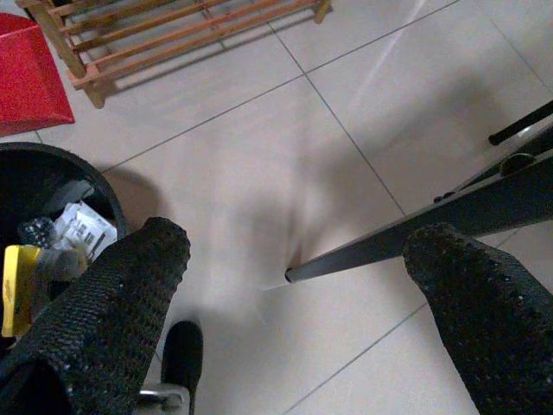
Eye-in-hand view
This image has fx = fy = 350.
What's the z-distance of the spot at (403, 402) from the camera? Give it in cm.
64.5 centimetres

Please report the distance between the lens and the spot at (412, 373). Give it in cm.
65.7 centimetres

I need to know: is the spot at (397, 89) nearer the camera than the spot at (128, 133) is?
no

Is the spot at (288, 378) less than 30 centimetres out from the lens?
no

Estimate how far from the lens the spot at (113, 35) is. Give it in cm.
65.9 centimetres

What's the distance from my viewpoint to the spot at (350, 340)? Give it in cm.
65.5 centimetres

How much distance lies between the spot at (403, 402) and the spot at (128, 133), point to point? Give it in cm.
73.1 centimetres

